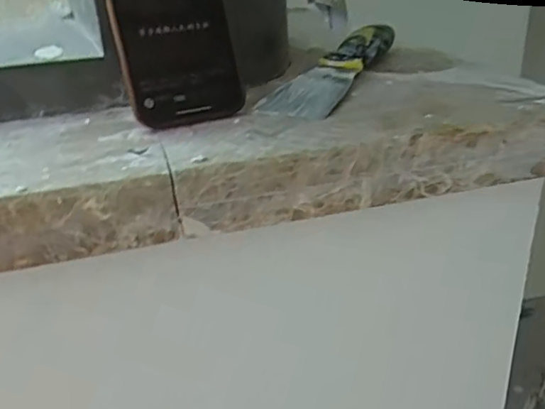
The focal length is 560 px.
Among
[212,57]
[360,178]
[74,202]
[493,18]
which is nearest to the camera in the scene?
[74,202]

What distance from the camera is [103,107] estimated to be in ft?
1.153

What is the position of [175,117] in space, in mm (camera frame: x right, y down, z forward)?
(-54, -49, 312)

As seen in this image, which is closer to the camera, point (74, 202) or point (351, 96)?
point (74, 202)

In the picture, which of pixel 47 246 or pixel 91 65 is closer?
pixel 47 246

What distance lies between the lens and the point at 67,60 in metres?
0.341

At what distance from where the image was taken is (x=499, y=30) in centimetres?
94.4

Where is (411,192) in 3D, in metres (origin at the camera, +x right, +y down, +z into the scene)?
(0.073, -0.006, 0.291)

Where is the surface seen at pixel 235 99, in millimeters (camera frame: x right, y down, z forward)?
(-22, -61, 324)

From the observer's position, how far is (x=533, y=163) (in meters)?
0.305

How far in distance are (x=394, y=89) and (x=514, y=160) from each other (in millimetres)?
94

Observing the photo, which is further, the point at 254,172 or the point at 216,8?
the point at 216,8

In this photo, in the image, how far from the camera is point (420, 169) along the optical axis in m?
0.287

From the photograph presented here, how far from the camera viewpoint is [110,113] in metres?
0.341

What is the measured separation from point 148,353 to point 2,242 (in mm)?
716

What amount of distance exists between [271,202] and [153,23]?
0.401 ft

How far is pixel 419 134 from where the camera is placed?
28.0cm

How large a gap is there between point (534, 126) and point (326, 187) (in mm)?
118

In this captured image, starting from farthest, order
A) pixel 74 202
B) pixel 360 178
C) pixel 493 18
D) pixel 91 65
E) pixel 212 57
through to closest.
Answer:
pixel 493 18 > pixel 91 65 > pixel 212 57 > pixel 360 178 > pixel 74 202

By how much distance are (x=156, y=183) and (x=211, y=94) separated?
0.284ft

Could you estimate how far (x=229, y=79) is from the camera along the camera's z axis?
0.320m

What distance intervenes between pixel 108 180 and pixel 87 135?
0.073m

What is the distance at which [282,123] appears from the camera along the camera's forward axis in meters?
0.307
